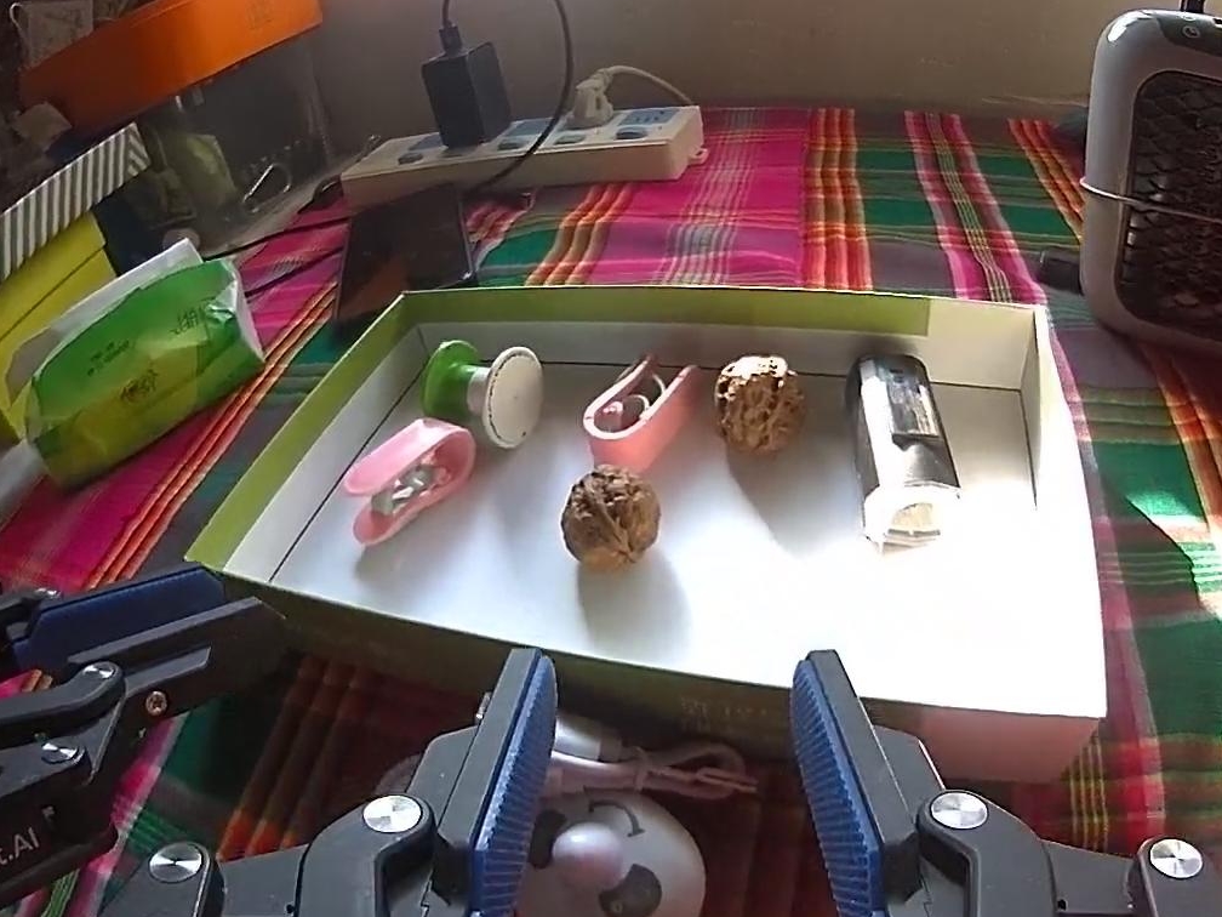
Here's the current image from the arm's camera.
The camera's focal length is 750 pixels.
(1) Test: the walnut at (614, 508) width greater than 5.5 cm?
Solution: no
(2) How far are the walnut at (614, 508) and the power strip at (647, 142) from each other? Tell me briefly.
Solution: ~29.4 cm
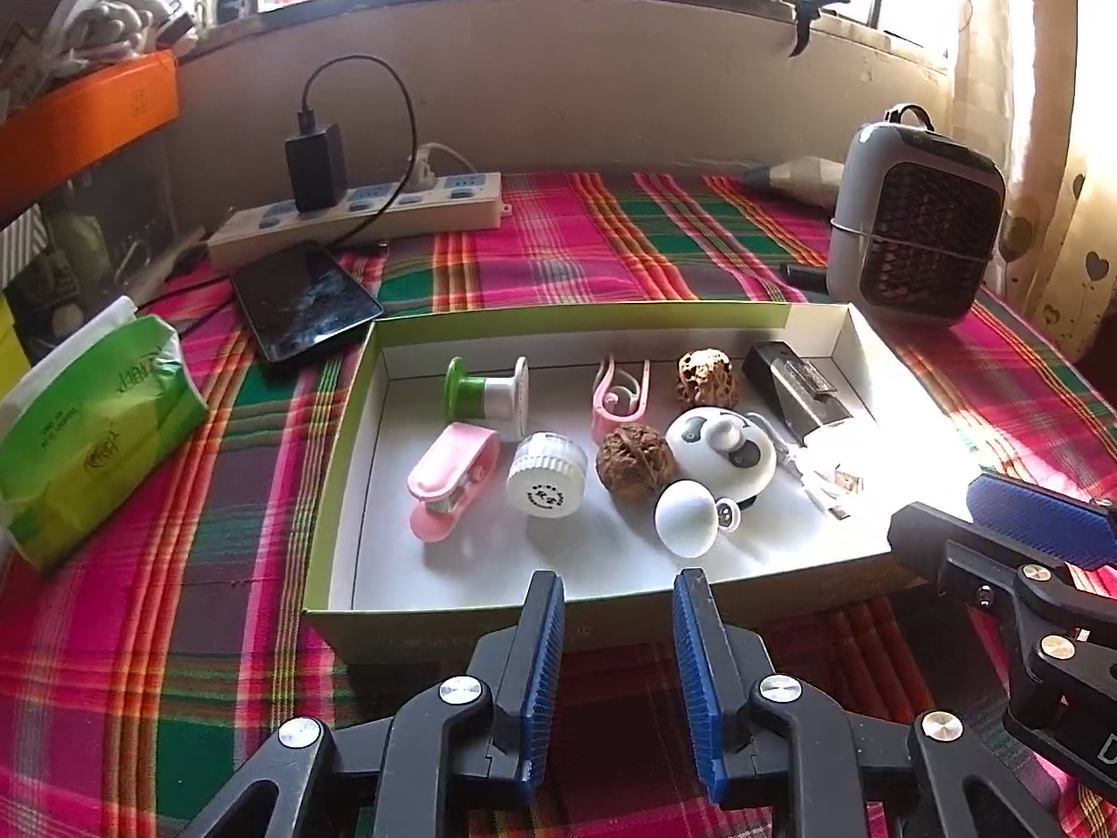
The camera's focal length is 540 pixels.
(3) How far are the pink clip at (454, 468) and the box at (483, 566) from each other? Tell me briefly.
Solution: ~3.6 cm
